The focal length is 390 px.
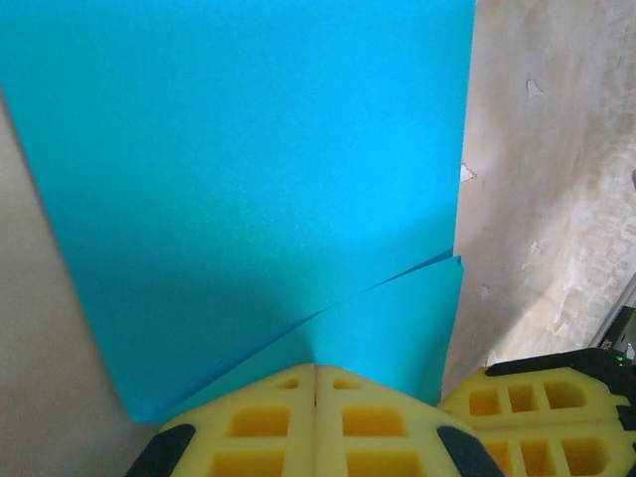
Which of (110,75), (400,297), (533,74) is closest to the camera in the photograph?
(110,75)

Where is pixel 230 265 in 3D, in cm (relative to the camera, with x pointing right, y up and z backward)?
(-1.5, -0.4, -7.1)

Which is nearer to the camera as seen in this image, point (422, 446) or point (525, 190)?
point (422, 446)

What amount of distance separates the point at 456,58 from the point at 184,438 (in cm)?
11.0

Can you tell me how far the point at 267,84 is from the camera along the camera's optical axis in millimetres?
68

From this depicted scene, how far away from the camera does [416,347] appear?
12.5 cm

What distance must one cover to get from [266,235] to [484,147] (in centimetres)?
9.0

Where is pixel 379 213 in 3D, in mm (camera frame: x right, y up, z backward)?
(17, 7, -97)

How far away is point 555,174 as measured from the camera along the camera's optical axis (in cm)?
17.9

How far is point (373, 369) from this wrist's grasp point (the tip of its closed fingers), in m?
0.023

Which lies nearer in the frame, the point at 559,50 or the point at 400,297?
the point at 400,297

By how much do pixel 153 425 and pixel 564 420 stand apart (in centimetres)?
11.1

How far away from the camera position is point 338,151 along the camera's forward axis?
0.271 ft

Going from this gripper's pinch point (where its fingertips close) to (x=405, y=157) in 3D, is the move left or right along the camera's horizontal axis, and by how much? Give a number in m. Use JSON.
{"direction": "right", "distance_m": 0.023}

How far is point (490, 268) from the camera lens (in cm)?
15.3

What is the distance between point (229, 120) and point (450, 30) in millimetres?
72

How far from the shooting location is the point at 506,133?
5.41 inches

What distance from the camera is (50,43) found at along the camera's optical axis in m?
0.047

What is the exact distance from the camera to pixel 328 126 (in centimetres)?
7.9

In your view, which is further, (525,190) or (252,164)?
(525,190)

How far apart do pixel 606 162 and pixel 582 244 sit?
5.2 cm

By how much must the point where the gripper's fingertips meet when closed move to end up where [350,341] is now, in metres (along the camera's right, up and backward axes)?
(0.009, 0.009, -0.006)

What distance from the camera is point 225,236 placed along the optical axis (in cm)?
6.9

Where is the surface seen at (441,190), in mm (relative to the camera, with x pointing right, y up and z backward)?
(38, 15, -115)

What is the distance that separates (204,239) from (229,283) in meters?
0.010

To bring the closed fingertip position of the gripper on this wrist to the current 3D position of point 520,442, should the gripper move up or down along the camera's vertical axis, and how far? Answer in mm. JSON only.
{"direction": "down", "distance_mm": 24}

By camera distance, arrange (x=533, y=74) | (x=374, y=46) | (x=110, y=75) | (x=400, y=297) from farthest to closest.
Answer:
(x=533, y=74)
(x=400, y=297)
(x=374, y=46)
(x=110, y=75)
